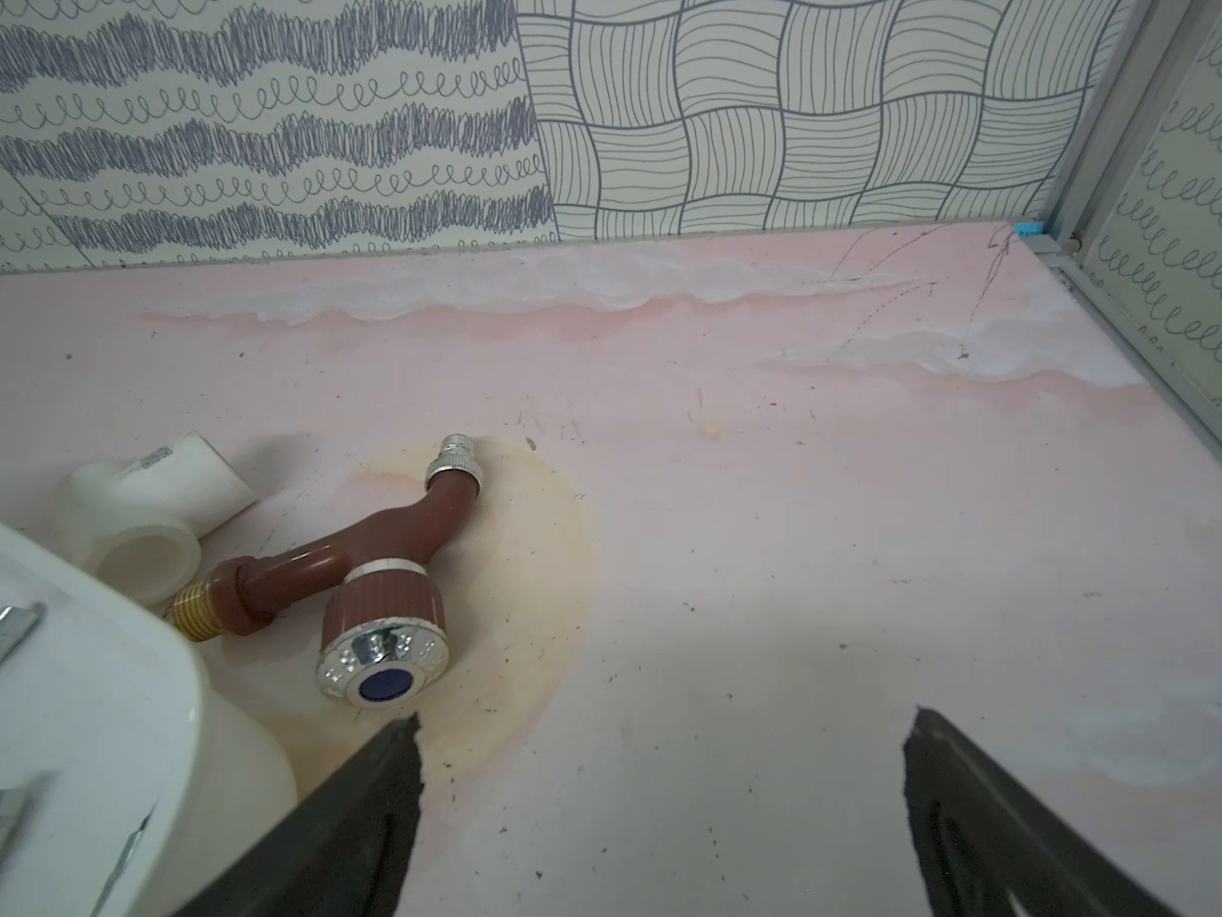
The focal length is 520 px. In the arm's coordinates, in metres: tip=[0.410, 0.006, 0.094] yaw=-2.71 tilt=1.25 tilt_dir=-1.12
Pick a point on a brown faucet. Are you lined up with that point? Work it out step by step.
Brown faucet: at (386, 651)
Spot straight below the gripper: (674, 837)
Offset right in the picture ≈ -0.087 m
Offset up in the picture ≈ 0.039 m
Picture right, in the arm's axes = (cos(yaw), sin(yaw)) = (cos(-2.71), sin(-2.71)) = (-0.908, -0.418)
Picture up, in the arm's axes = (-sin(yaw), cos(yaw)) = (0.418, -0.908)
Move = offset right * picture right + offset up * picture up = -0.087 * (-0.908, -0.418) + 0.039 * (0.418, -0.908) = (0.095, 0.001) m
Target = tip + move = (0.410, 0.006) + (0.095, 0.001) = (0.505, 0.007) m
Length of the move = sqrt(0.095^2 + 0.001^2) = 0.095 m
Lined up (within 0.02 m)? 0.095 >= 0.02, so no
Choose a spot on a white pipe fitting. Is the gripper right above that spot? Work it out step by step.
White pipe fitting: at (137, 513)
Spot straight below the gripper: (674, 837)
Offset right in the picture ≈ -0.204 m
Offset up in the picture ≈ 0.090 m
Picture right, in the arm's axes = (cos(yaw), sin(yaw)) = (cos(-2.71), sin(-2.71)) = (-0.908, -0.418)
Picture up, in the arm's axes = (-sin(yaw), cos(yaw)) = (0.418, -0.908)
Move = offset right * picture right + offset up * picture up = -0.204 * (-0.908, -0.418) + 0.090 * (0.418, -0.908) = (0.223, 0.004) m
Target = tip + move = (0.410, 0.006) + (0.223, 0.004) = (0.633, 0.010) m
Length of the move = sqrt(0.223^2 + 0.004^2) = 0.223 m
Lined up (within 0.02 m)? 0.223 >= 0.02, so no
